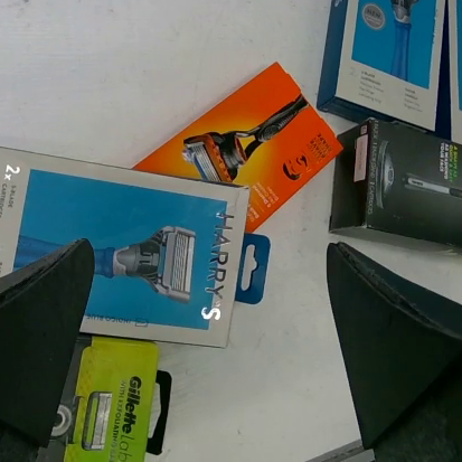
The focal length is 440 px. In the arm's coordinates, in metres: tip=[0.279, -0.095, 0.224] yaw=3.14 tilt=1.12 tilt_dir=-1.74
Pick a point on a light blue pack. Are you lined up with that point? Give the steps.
Light blue pack: at (383, 43)
Where the gripper would land if lowered vertically: (144, 267)
Offset right in the picture ≈ 0.217 m
Offset up in the picture ≈ 0.217 m
Picture right, in the arm's axes = (cos(yaw), sin(yaw)) = (cos(3.14), sin(3.14)) = (-1.000, 0.002)
Picture up, in the arm's axes = (-sin(yaw), cos(yaw)) = (-0.002, -1.000)
Move = offset right * picture right + offset up * picture up = 0.217 * (-1.000, 0.002) + 0.217 * (-0.002, -1.000) = (-0.217, -0.217) m
Target = tip + move = (0.279, -0.095) + (-0.217, -0.217) = (0.062, -0.312) m
Length of the move = sqrt((-0.217)^2 + (-0.217)^2) = 0.307 m
Lined up (within 0.02 m)? 0.307 >= 0.02, so no
